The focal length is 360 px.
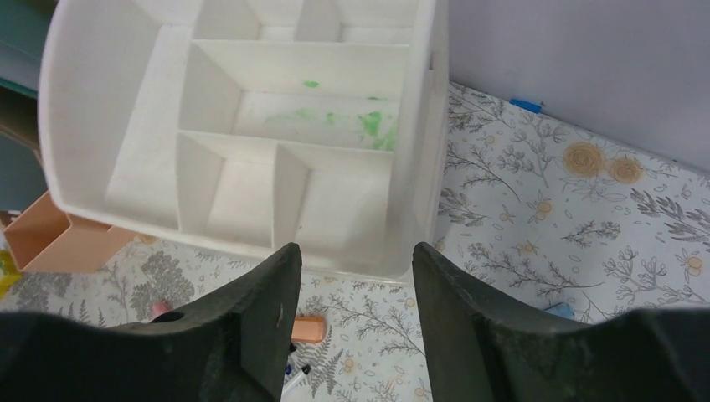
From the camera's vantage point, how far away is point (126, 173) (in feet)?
0.84

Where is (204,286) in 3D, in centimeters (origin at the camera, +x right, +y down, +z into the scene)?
(-19.2, 10.2, 45.1)

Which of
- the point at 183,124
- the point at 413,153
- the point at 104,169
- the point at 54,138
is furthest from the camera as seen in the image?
the point at 104,169

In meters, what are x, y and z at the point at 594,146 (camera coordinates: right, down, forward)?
(0.251, -0.062, 0.381)

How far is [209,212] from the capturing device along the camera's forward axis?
0.736 ft

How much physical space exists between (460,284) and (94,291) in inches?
22.02

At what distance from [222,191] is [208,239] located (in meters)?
0.03

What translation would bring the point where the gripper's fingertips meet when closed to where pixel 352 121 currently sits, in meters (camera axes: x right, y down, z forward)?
(-0.003, -0.069, 0.068)

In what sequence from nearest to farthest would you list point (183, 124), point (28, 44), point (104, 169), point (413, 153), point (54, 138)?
point (413, 153), point (183, 124), point (54, 138), point (104, 169), point (28, 44)

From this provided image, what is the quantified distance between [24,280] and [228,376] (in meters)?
0.65

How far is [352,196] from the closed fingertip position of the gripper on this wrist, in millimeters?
62

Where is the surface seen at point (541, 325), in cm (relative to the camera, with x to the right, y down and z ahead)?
(3.2, 2.1, 6.3)

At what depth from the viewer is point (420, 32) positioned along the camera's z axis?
0.16 metres

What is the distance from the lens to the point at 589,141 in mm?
384

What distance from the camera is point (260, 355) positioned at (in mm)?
89

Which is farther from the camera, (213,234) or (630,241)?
(630,241)

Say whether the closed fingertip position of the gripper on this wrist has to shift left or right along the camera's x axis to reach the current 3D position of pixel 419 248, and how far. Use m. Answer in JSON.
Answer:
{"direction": "right", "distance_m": 0.024}

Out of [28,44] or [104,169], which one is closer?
[104,169]

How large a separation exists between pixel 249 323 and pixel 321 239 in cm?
12.6

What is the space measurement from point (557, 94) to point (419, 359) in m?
0.31

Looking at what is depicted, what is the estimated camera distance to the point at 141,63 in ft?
0.86

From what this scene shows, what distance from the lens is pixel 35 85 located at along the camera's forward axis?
0.34 m

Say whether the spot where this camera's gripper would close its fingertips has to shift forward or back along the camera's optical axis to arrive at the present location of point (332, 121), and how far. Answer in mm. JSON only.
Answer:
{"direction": "forward", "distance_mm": 70}

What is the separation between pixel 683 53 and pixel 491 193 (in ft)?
0.62

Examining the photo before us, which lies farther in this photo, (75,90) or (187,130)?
(75,90)

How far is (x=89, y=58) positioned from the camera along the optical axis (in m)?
0.23

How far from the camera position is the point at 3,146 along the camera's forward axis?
1.541ft
